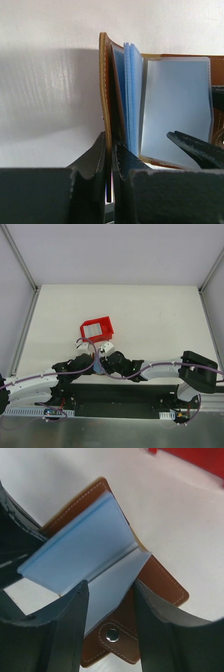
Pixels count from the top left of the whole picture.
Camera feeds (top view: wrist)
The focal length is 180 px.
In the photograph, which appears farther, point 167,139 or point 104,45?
point 167,139

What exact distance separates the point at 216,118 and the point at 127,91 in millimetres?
82

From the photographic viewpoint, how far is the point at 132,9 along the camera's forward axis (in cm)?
15.9

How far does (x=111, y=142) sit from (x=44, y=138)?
7.0cm

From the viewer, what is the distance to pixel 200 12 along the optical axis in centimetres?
18.0

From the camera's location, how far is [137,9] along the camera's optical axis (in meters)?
0.161

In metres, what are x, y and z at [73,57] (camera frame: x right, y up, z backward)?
(-0.032, 0.045, -0.150)

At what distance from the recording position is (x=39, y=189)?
0.104 feet

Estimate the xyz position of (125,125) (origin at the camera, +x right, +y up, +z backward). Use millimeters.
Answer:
(8, -8, -116)

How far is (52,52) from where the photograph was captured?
0.145 meters

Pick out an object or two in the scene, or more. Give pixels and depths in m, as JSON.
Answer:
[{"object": "card holder", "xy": [171, 112], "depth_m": 0.155}]

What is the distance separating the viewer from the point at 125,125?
0.116 metres

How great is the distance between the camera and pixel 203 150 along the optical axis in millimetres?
113

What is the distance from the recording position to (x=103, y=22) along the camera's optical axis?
15.3 cm

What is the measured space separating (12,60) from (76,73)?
0.048 metres

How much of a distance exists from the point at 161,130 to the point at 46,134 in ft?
0.324

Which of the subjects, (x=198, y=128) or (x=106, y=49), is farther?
(x=198, y=128)

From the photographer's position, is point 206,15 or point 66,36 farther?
point 206,15
